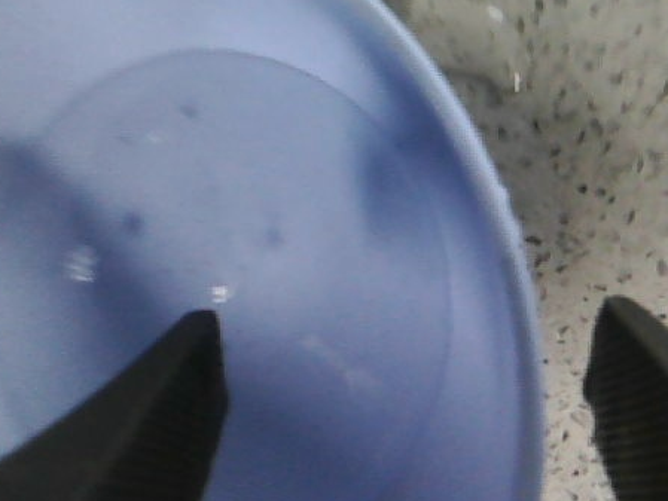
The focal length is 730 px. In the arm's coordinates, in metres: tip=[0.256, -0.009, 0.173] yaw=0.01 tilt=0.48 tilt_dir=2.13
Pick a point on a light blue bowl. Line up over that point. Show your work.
Light blue bowl: at (186, 119)
Spot straight below the gripper: (456, 320)
Gap right in the image ≈ -0.061 m
Gap up in the image ≈ 0.045 m
Image right, in the arm's axes = (cos(yaw), sin(yaw)) = (cos(0.01), sin(0.01)) = (1.000, 0.010)
Image up, in the arm's axes = (-sin(yaw), cos(yaw)) = (-0.010, 1.000)
Move = gap right · image right + gap up · image up = -0.061 · (1.000, 0.010) + 0.045 · (-0.010, 1.000) = (-0.061, 0.044) m
New position = tip + move = (0.256, -0.009) + (-0.061, 0.044) = (0.195, 0.035) m
Length of the move = √((-0.061)² + 0.044²) = 0.075 m
Already lined up (within 0.02 m)? 0.075 ≥ 0.02, so no
